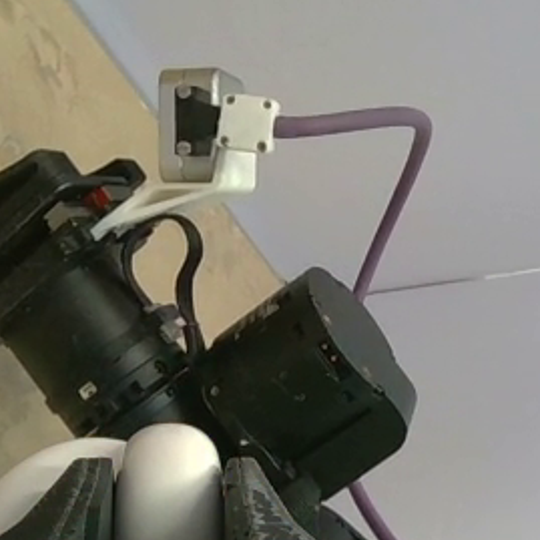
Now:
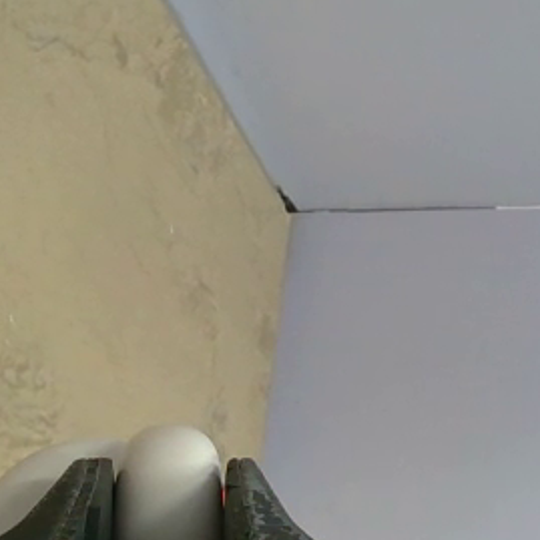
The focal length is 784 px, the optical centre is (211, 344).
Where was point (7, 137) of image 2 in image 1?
hidden
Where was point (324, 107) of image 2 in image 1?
[315, 207]
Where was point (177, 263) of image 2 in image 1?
hidden
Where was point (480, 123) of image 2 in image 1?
[453, 206]
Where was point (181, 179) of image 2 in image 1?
[199, 279]
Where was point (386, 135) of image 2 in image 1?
[373, 225]
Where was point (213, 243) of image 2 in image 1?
hidden
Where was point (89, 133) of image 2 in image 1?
hidden
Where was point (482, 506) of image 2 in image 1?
out of view
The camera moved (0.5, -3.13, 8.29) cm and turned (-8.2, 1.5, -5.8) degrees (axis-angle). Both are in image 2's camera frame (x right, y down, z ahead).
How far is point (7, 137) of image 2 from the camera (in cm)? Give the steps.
In image 1: hidden, so can't triangulate
Depth by eye ~ 39.9 cm
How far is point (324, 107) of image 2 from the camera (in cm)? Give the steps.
In image 1: (315, 207)
Lens distortion: small
Without the rotation = (315, 207) rotated by (8.2, -1.5, 5.8) degrees = (317, 99)
Disparity in y = 99 - 107 = -8 px, too small to triangulate
Depth by eye ~ 71.6 cm
